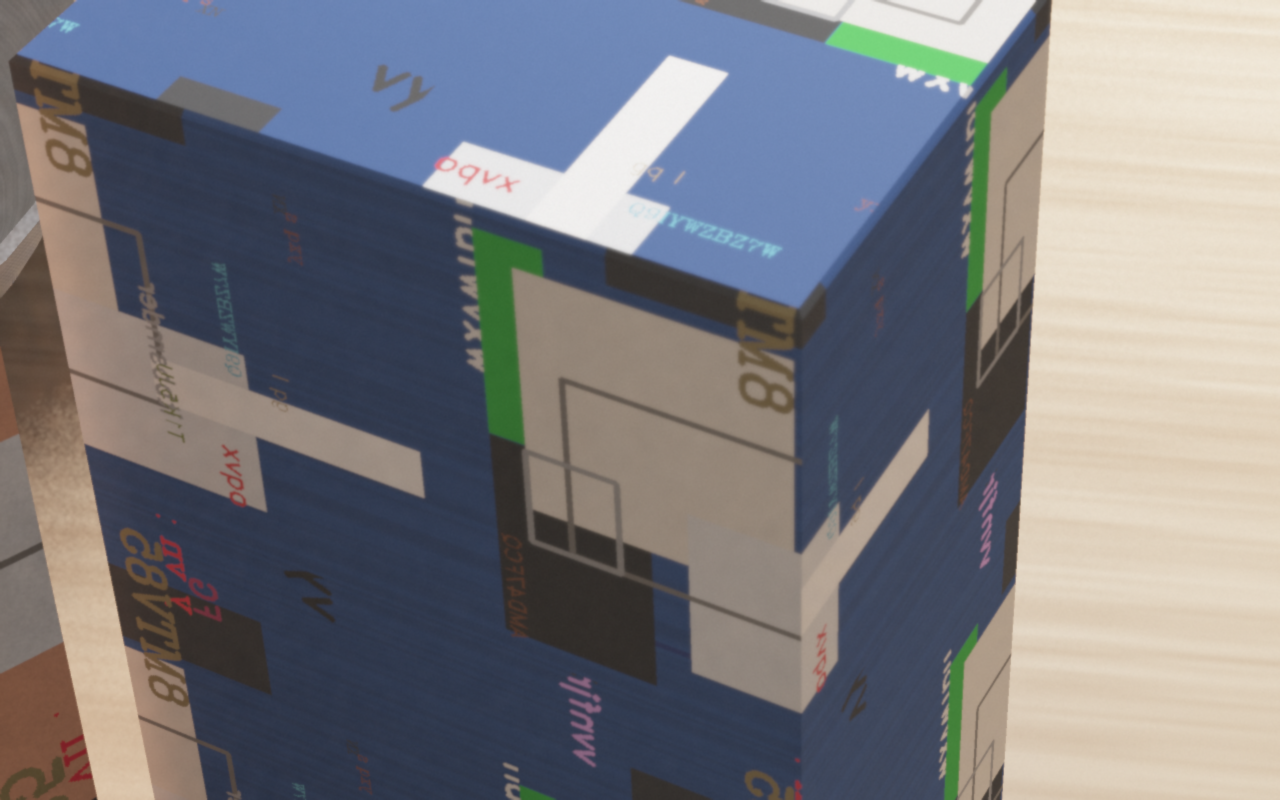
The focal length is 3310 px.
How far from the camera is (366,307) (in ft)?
1.259

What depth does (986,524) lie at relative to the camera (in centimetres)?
43.6

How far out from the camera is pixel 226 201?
0.384 m

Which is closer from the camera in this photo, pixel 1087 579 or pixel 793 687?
pixel 793 687

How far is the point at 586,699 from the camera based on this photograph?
0.410 metres

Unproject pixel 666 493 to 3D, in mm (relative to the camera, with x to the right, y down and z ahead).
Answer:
(3, 11, 378)

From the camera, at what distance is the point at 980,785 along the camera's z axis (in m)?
0.475

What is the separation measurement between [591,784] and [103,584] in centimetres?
15.3

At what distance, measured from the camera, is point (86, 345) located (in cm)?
41.6

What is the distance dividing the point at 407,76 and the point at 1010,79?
0.070 m

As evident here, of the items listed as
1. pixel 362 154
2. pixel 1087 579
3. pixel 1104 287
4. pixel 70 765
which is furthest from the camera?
pixel 1104 287

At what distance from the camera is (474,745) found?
0.428 metres

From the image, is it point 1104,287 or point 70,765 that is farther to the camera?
point 1104,287

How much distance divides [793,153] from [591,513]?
50mm

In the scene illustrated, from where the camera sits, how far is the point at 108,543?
441 millimetres

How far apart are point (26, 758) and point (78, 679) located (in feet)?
0.256

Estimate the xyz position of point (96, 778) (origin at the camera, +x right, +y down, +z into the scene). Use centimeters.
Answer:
(-8.5, 5.9, 51.7)

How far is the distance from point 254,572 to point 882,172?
110 millimetres

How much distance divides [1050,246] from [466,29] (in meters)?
0.237

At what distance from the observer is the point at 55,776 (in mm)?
461

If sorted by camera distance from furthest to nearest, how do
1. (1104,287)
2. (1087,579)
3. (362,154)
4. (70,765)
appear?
(1104,287)
(1087,579)
(70,765)
(362,154)

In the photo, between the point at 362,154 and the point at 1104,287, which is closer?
the point at 362,154

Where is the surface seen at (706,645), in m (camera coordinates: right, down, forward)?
(0.008, 0.029, 0.392)
